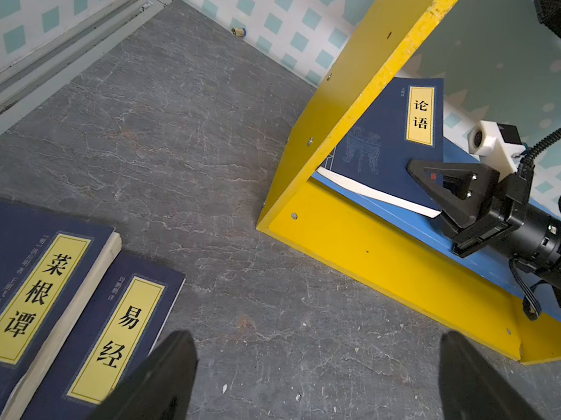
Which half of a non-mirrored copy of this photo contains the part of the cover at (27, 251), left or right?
left
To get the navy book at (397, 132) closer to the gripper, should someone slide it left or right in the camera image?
left
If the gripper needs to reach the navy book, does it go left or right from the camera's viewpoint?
right
